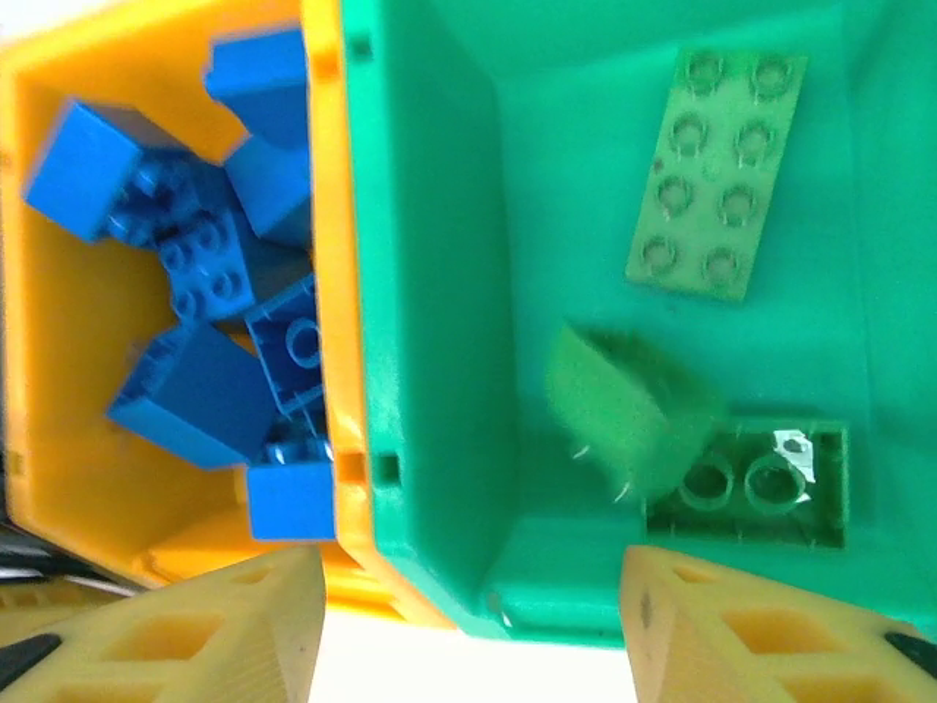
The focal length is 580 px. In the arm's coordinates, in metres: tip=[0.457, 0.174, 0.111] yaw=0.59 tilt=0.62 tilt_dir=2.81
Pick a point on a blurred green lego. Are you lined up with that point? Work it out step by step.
Blurred green lego: pixel (630, 410)
Spot straight below the gripper: (587, 480)
Error right in the picture ≈ 0.017 m
Error up in the picture ≈ 0.024 m
Picture right, in the arm's axes = (cos(yaw), sin(yaw)) = (cos(0.59), sin(0.59)) = (0.831, 0.556)
Picture up, in the arm's axes = (-sin(yaw), cos(yaw)) = (-0.556, 0.831)
Move = error right × picture right + error up × picture up = 0.017 × (0.831, 0.556) + 0.024 × (-0.556, 0.831) = (0.001, 0.029) m
Target = tip + move = (0.457, 0.174) + (0.001, 0.029) = (0.458, 0.203) m
Length of the move = √(0.001² + 0.029²) = 0.029 m
Lined up (within 0.02 m)? 0.029 ≥ 0.02, so no
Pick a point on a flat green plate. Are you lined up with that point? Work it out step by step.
Flat green plate: pixel (719, 175)
Spot straight below the gripper: (587, 480)
Error right in the picture ≈ 0.038 m
Error up in the picture ≈ 0.084 m
Picture right, in the arm's axes = (cos(yaw), sin(yaw)) = (cos(0.59), sin(0.59)) = (0.831, 0.556)
Picture up, in the arm's axes = (-sin(yaw), cos(yaw)) = (-0.556, 0.831)
Move = error right × picture right + error up × picture up = 0.038 × (0.831, 0.556) + 0.084 × (-0.556, 0.831) = (-0.015, 0.091) m
Target = tip + move = (0.457, 0.174) + (-0.015, 0.091) = (0.442, 0.265) m
Length of the move = √((-0.015)² + 0.091²) = 0.092 m
Lined up (within 0.02 m)? 0.092 ≥ 0.02, so no
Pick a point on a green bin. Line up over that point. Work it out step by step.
Green bin: pixel (425, 292)
Spot straight below the gripper: (587, 480)
Error right in the picture ≈ -0.022 m
Error up in the picture ≈ 0.051 m
Picture right, in the arm's axes = (cos(yaw), sin(yaw)) = (cos(0.59), sin(0.59)) = (0.831, 0.556)
Picture up, in the arm's axes = (-sin(yaw), cos(yaw)) = (-0.556, 0.831)
Move = error right × picture right + error up × picture up = -0.022 × (0.831, 0.556) + 0.051 × (-0.556, 0.831) = (-0.047, 0.030) m
Target = tip + move = (0.457, 0.174) + (-0.047, 0.030) = (0.410, 0.204) m
Length of the move = √((-0.047)² + 0.030²) = 0.056 m
Lined up before the move (within 0.02 m)? 0.056 ≥ 0.02, so no
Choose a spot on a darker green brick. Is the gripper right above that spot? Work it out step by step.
Darker green brick: pixel (762, 492)
Spot straight below the gripper: (587, 480)
Error right in the picture ≈ 0.048 m
Error up in the picture ≈ 0.003 m
Picture right, in the arm's axes = (cos(yaw), sin(yaw)) = (cos(0.59), sin(0.59)) = (0.831, 0.556)
Picture up, in the arm's axes = (-sin(yaw), cos(yaw)) = (-0.556, 0.831)
Move = error right × picture right + error up × picture up = 0.048 × (0.831, 0.556) + 0.003 × (-0.556, 0.831) = (0.038, 0.029) m
Target = tip + move = (0.457, 0.174) + (0.038, 0.029) = (0.495, 0.203) m
Length of the move = √(0.038² + 0.029²) = 0.048 m
Lined up (within 0.02 m)? 0.048 ≥ 0.02, so no
